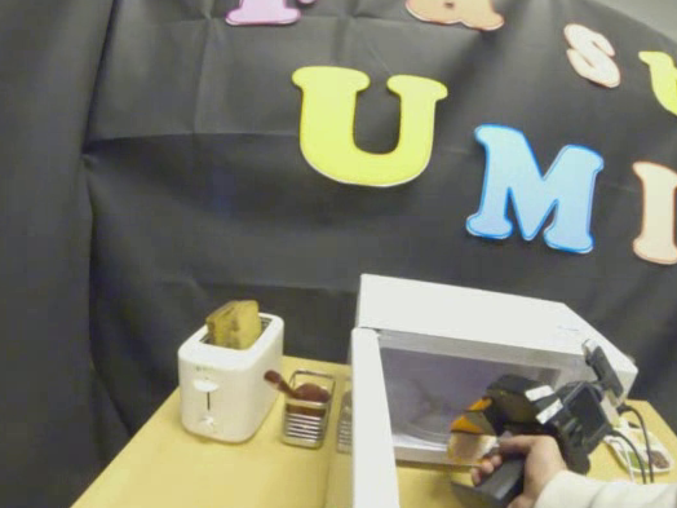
Query: How much extra depth does pixel (398, 217) have over pixel (439, 493) in centimetres? Answer in a sentence.
Result: That's about 45.4 cm.
Query: how far pixel (439, 493) from pixel (504, 482)
[centimetres] Answer in a sentence.
Result: The distance is about 26.5 cm.
Query: At what distance from the camera does pixel (136, 208) appear in centimetres? Tell me briefly.
Result: About 88.4 cm.
Query: In this picture, how far from the camera is pixel (172, 317) in centimetres? Tell me briefly.
Result: Roughly 92.8 cm from the viewpoint.
Query: Work out how far pixel (540, 146) is from the camera's viewpoint. [centimetres] Tell me briefly.
Result: Somewhere near 93.9 cm.
Query: Would you say pixel (504, 482) is behind pixel (359, 71), depth-wise, from the camera's view? Return a boolean.
Result: False
Query: What is the distance between pixel (172, 317) and pixel (359, 71), measured point to point in centimetres? Tell me briefly.
Result: ~81.2 cm
